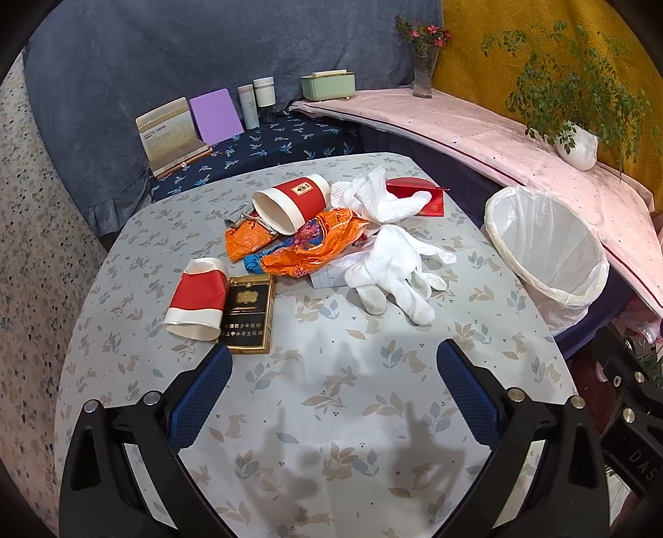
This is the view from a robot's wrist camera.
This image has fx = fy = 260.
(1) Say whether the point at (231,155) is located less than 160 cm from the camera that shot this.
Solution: yep
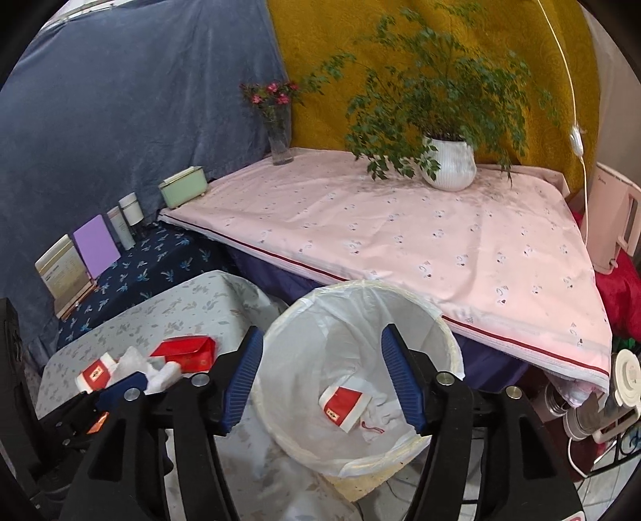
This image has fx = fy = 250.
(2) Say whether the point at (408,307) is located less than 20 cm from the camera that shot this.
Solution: nope
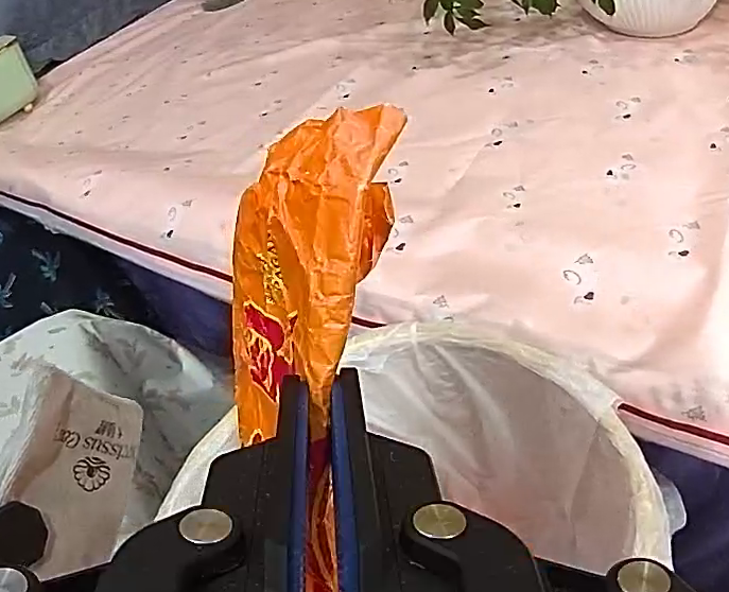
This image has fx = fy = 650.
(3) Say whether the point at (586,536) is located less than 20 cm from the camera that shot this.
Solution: nope
